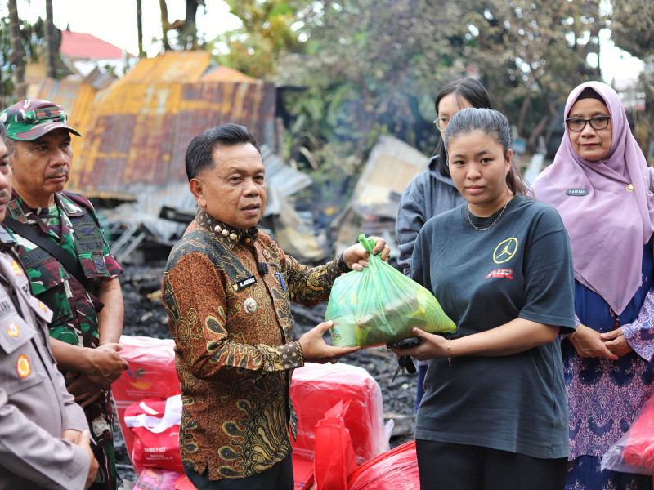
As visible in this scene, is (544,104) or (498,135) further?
(544,104)

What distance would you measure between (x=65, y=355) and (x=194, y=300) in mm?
652

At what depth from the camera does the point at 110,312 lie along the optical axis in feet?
8.67

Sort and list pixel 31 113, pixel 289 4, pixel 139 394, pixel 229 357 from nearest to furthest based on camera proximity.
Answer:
pixel 229 357 → pixel 31 113 → pixel 139 394 → pixel 289 4

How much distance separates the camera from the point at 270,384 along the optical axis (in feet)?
7.14

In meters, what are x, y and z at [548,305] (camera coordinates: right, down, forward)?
(0.70, 0.19, 1.95)

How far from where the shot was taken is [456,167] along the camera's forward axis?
6.97ft

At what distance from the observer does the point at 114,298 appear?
2.69 metres

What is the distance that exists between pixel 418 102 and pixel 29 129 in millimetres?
11581

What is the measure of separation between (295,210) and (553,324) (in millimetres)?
9803

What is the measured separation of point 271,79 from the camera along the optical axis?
50.9 ft

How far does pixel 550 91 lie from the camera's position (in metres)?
13.0

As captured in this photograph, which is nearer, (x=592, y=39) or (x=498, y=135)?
(x=498, y=135)

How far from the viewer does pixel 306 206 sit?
12.6 m

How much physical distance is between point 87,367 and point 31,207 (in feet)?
2.24

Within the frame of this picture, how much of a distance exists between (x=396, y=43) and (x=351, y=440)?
11.3 m

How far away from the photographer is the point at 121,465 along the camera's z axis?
4.09 m

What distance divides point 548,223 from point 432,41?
11724mm

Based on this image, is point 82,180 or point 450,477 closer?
point 450,477

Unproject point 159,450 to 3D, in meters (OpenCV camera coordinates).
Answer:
(-0.86, 1.06, 3.24)

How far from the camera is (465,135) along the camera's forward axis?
2085 millimetres

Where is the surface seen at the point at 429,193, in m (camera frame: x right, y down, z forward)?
(0.51, -0.26, 3.10)

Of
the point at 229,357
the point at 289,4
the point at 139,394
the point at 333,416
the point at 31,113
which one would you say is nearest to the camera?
the point at 229,357
